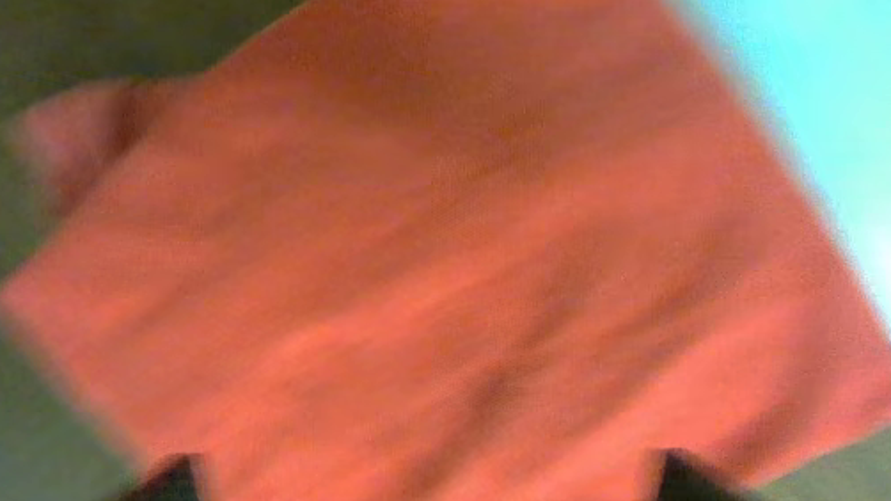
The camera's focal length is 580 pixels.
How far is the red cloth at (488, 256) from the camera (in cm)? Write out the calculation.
Actual size ≈ 21.8 cm
Edges: (140, 464), (740, 106)
Size in pixels = √((740 − 140)² + (464 − 106)²) = 699 px
Distance from the camera = focal length × actual size ÷ size in pixels = 580 × 21.8 ÷ 699 = 18.1 cm
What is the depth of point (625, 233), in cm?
17.2
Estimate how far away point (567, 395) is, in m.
0.179
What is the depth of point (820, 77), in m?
0.235
